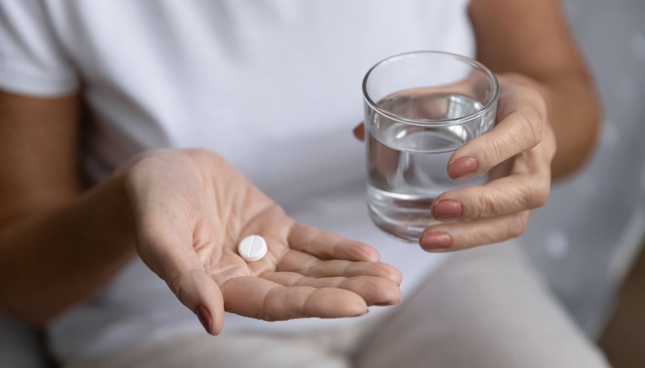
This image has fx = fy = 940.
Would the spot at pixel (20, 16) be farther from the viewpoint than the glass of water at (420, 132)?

yes

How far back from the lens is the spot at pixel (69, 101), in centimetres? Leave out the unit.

59.4

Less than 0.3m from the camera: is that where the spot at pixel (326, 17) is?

no

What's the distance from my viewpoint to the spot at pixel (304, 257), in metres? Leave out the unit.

0.466

